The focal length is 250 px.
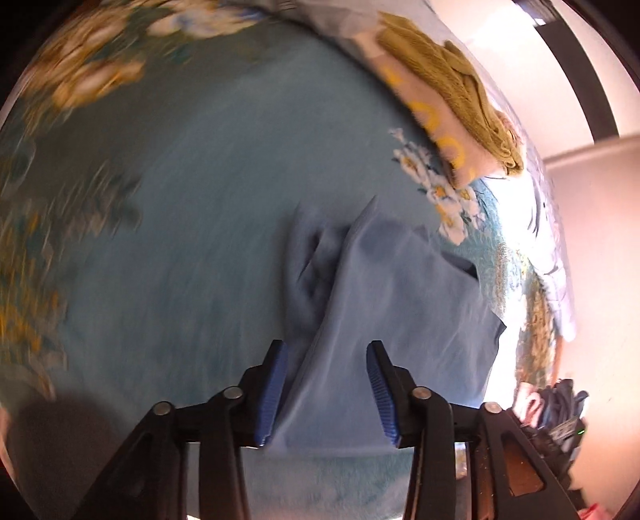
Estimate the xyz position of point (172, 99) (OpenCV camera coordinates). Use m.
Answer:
(-0.136, -0.161, 0.151)

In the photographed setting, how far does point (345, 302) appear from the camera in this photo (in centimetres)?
20.4

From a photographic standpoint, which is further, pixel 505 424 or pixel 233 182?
pixel 233 182

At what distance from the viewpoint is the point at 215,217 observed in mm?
173

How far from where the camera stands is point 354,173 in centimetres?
23.3

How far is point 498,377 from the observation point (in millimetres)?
386

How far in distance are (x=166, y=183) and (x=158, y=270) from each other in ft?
0.225

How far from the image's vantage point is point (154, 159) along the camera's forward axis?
0.148 m

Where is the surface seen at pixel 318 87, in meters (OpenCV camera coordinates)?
(-0.003, -0.216, 0.223)

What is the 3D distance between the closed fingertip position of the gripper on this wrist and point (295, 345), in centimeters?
6.9

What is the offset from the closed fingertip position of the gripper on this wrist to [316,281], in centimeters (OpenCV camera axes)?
(-0.3, -3.0, 7.6)

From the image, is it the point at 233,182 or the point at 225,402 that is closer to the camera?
the point at 225,402

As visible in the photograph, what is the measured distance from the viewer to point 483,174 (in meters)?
0.327

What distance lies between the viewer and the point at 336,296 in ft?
0.662

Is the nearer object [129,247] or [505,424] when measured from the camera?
[505,424]

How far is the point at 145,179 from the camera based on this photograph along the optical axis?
145mm

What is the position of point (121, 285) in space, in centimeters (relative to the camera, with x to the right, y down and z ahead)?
(-14.6, 0.7, 13.7)

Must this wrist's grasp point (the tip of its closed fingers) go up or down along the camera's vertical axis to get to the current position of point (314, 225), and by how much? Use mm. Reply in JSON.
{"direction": "up", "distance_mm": 79}

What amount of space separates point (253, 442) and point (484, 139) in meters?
0.463

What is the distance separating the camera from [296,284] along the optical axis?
198mm

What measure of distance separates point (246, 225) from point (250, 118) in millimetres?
107

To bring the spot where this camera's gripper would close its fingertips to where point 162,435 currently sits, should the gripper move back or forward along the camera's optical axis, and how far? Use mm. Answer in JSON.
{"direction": "back", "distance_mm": 80}

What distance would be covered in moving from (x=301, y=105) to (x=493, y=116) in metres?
0.366

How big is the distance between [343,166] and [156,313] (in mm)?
211

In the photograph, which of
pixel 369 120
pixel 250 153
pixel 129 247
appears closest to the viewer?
pixel 129 247

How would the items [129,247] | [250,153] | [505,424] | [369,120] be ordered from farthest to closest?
1. [369,120]
2. [250,153]
3. [129,247]
4. [505,424]

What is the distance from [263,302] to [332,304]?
0.183 feet
